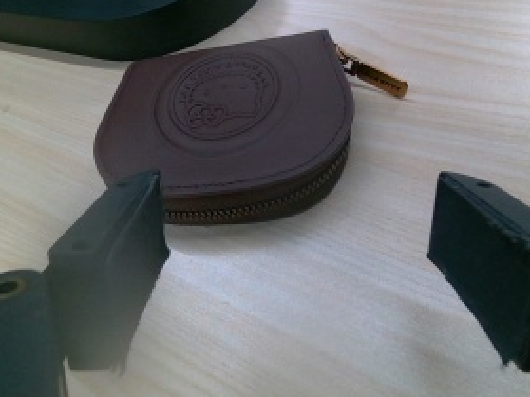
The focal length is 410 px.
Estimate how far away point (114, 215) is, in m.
0.077
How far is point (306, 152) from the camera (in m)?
0.151
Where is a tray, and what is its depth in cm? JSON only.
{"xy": [103, 0], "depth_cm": 29.5}
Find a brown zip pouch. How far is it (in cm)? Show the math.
Position in the image: (230, 116)
Opposite edges: (95, 157), (352, 115)
Size in pixels = √((352 − 95)² + (157 − 115)²) = 260 px
Physical size ≈ 10.5 cm
Depth = focal length × physical size ÷ size in pixels = 410 × 10.5 ÷ 260 = 16.6 cm
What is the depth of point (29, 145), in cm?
22.7
